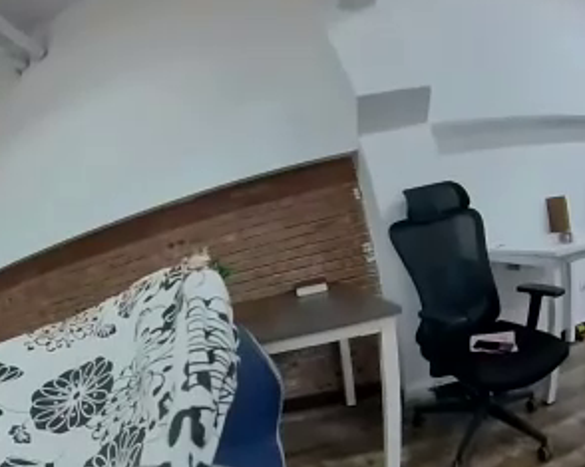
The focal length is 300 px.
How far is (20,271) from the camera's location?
157.5 centimetres

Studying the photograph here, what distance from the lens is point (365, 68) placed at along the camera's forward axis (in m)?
1.519

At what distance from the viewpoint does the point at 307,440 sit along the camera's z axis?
54.60 inches

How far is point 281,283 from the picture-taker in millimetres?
1750

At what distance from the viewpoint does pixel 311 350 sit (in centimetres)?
176.5

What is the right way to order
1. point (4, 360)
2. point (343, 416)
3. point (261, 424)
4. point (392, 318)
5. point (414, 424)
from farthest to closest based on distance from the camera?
point (343, 416) > point (414, 424) > point (392, 318) > point (261, 424) > point (4, 360)

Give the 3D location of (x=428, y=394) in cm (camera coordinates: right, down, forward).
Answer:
(82.4, 84.0, 159.2)

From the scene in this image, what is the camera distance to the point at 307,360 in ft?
5.763

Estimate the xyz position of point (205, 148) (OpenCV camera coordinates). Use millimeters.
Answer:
(-438, -473, 1617)

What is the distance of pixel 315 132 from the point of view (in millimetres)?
1678

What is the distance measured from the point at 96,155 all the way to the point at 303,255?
1338 mm

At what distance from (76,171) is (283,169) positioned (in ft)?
3.962

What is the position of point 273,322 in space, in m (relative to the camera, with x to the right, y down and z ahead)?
(-0.061, 0.331, 1.116)

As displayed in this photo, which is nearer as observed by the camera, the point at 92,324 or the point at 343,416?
the point at 92,324

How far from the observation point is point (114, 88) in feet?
5.248

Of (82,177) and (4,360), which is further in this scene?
(82,177)

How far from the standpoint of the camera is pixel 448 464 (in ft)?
3.518

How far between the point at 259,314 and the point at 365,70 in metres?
1.264

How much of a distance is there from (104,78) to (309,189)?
54.86 inches

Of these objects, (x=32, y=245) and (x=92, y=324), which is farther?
(x=32, y=245)

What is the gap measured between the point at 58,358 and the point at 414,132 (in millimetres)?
1828

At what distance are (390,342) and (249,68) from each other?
1.522 m

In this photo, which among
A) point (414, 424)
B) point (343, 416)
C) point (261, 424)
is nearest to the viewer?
point (261, 424)
